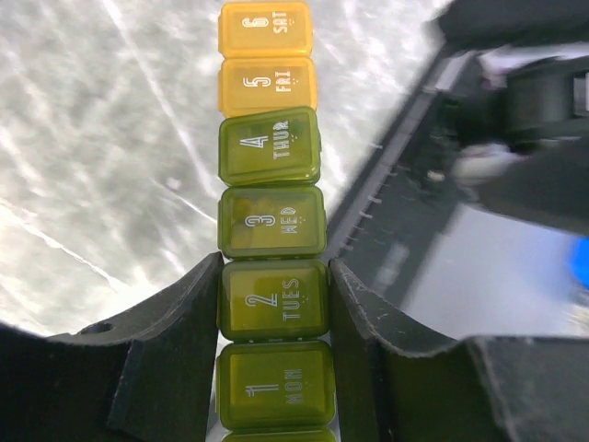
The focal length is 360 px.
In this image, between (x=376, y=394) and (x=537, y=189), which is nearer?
(x=376, y=394)

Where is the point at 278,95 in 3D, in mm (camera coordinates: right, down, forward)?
(-6, -53, 149)

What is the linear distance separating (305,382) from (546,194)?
0.120 metres

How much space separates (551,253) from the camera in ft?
1.976

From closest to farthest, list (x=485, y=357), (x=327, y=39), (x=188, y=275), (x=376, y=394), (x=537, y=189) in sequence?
(x=485, y=357) → (x=376, y=394) → (x=188, y=275) → (x=537, y=189) → (x=327, y=39)

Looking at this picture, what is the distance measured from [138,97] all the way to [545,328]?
0.697 meters

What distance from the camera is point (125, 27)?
10.27 inches

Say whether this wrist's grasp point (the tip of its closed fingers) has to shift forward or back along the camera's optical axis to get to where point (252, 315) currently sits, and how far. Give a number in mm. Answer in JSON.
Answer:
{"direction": "back", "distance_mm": 19}

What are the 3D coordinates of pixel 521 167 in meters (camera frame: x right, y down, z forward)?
(0.098, -0.024, 0.153)

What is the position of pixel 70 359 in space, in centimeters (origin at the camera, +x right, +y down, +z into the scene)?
(-2.8, 1.7, 4.5)

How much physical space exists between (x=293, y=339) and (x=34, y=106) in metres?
0.233

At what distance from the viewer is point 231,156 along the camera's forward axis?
0.142 metres

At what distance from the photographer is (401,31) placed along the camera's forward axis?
0.403 meters

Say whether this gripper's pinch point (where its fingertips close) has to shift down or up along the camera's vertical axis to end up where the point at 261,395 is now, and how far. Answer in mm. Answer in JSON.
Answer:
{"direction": "down", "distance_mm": 42}

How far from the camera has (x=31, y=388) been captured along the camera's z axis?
42 millimetres

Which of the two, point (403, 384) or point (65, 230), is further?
point (65, 230)

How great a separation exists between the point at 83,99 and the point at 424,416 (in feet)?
0.930

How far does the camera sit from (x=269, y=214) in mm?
139

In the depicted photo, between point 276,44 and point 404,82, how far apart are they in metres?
0.299

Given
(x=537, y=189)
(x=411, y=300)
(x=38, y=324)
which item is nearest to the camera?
(x=537, y=189)

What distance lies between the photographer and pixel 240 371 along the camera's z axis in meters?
0.125

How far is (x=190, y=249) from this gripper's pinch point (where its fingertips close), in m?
0.164

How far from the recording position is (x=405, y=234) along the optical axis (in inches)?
16.37

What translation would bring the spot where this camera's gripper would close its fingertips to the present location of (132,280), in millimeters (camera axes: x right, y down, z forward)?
(-116, 26, 123)

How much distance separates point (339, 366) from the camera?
106 mm

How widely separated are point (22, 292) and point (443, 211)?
0.427 m

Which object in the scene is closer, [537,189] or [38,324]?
[537,189]
